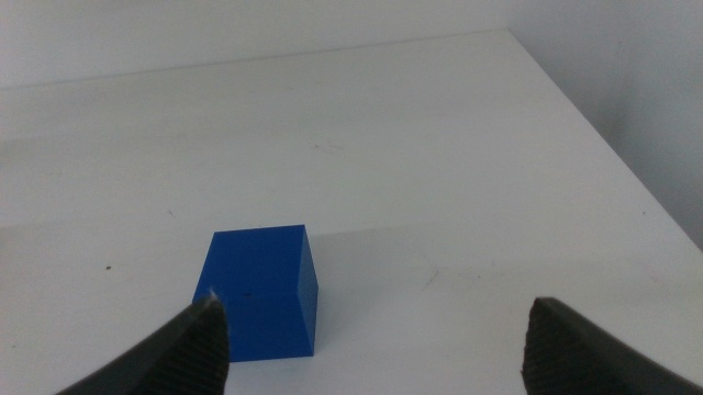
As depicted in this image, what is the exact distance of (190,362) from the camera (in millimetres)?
93

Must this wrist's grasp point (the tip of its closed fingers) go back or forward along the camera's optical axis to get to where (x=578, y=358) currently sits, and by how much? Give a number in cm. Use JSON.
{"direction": "back", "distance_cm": 2.4}

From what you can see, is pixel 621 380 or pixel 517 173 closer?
pixel 621 380

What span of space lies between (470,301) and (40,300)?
274mm

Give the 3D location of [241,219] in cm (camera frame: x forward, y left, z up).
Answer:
(37.0, 8.2, -1.8)

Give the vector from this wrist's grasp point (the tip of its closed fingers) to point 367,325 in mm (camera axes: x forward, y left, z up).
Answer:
(164, -3, -42)

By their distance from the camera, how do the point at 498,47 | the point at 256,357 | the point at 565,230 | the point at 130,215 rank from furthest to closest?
the point at 498,47
the point at 130,215
the point at 565,230
the point at 256,357

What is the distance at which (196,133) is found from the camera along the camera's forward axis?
482 mm

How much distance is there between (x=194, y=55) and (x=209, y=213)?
1.012 feet

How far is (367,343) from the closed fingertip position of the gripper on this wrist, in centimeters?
16.2

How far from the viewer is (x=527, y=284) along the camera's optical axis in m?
0.29

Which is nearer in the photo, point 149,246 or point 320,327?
point 320,327

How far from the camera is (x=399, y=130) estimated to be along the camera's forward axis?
1.470ft

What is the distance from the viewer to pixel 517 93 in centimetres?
47.8

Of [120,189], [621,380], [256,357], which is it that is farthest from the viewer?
[120,189]

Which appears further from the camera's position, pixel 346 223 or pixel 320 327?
pixel 346 223

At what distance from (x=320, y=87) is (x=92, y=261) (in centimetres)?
28.8

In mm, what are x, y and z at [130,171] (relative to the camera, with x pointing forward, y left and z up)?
(438, 194, 22)

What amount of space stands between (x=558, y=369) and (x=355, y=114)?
15.59 inches

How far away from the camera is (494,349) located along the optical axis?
26.1 centimetres

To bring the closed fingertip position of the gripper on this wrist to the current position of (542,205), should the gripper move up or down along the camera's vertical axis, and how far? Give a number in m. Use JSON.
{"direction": "up", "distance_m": 0.025}

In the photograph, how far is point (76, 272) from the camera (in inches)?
13.49

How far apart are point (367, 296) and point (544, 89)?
30.2cm

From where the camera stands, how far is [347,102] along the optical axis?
50.2 centimetres

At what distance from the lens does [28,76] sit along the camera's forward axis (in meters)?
0.62

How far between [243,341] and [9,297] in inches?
7.26

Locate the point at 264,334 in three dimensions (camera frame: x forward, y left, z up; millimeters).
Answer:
(256, 45, -71)
